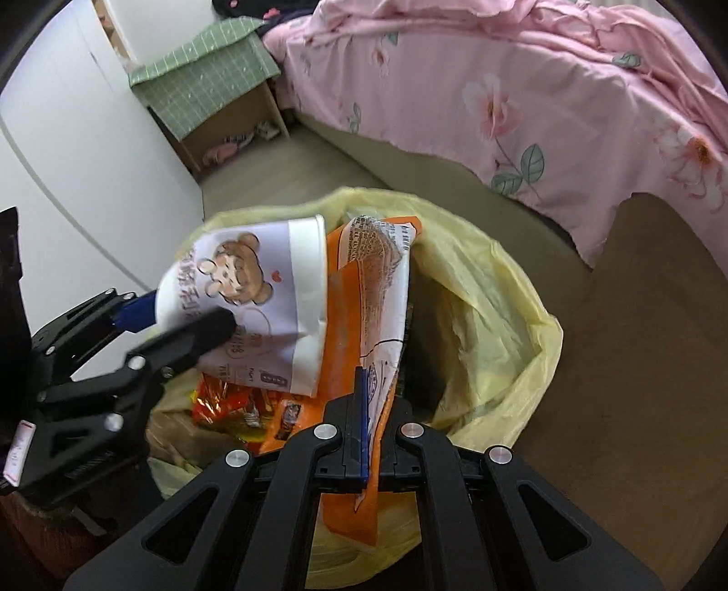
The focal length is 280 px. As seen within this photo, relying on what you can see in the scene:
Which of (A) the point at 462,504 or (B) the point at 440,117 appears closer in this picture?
(A) the point at 462,504

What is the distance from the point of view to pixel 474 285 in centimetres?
12.5

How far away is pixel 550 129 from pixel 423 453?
39.1 cm

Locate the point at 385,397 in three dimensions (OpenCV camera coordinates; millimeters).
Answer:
(7, 28, 84)

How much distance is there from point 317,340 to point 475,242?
0.310ft

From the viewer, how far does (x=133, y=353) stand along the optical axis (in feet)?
0.275

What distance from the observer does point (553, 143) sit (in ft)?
0.848

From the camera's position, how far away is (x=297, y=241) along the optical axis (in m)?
0.122

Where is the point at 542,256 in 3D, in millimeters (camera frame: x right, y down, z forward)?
(298, -84, 399)

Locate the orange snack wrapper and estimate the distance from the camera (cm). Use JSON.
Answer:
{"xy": [382, 317], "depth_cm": 9.4}

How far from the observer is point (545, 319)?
0.109 m

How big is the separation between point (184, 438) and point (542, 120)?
48.3 centimetres

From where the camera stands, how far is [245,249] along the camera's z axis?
12.0cm

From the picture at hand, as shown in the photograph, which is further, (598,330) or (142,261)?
(142,261)

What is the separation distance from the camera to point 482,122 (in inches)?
13.71

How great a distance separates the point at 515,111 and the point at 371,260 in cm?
36.2

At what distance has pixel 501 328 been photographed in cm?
11.4

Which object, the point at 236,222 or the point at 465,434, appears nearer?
the point at 465,434
